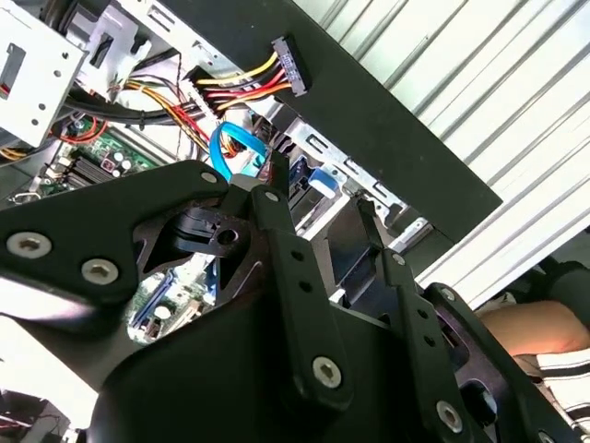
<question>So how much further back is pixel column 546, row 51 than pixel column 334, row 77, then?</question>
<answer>About 158mm further away.</answer>
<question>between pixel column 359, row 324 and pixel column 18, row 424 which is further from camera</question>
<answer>Farther: pixel column 18, row 424</answer>
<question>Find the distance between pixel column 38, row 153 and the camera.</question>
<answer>It's 353mm away.</answer>
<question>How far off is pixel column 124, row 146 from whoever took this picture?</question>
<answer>I'd estimate 345mm.</answer>
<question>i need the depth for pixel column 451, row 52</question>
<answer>Roughly 326mm.</answer>
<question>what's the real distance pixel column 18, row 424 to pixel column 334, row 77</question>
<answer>About 392mm.</answer>
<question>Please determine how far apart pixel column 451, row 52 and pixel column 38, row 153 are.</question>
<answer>402mm</answer>
